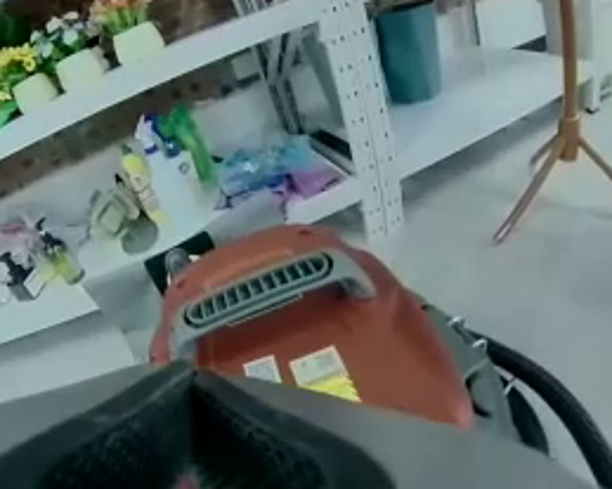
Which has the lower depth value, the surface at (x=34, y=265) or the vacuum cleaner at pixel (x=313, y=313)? It looks like the vacuum cleaner at pixel (x=313, y=313) is nearer.
